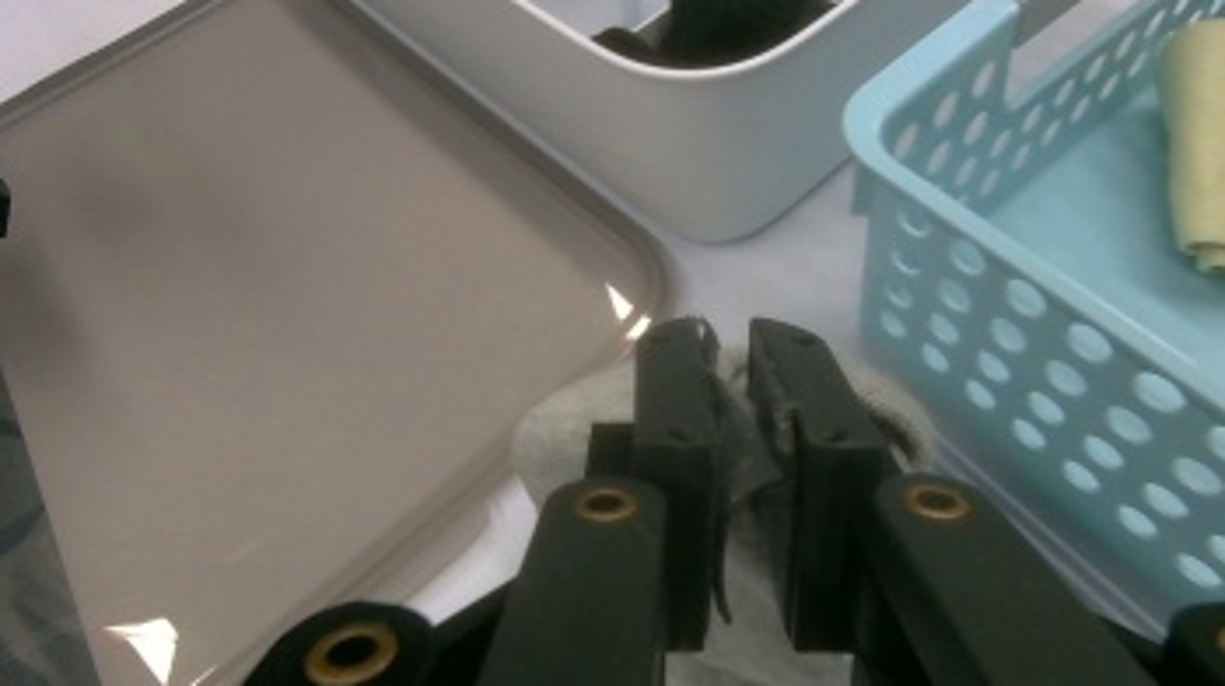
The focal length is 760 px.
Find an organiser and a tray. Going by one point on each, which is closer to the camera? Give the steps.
Organiser: pixel (736, 155), depth ≈ 22.0 cm
Tray: pixel (260, 313), depth ≈ 26.9 cm
Comparison: 22.0 < 26.9
Answer: organiser
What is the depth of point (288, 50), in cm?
34.7
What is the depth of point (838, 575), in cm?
7.8
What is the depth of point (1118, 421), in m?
0.158
